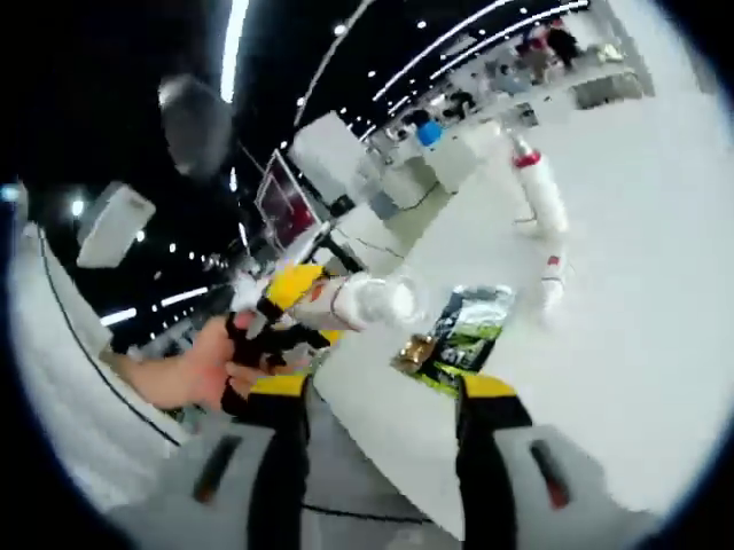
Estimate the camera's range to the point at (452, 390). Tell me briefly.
Looks like 230mm.
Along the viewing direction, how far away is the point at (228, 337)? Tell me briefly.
205mm or so.
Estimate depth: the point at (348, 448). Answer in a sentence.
The camera is 268mm from the point at (348, 448).
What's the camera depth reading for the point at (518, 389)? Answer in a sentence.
The point at (518, 389) sits about 175mm away.
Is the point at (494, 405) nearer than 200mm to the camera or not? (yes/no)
yes
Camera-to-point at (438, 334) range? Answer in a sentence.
I'd say 310mm.
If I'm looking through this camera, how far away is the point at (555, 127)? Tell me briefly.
About 444mm from the camera.
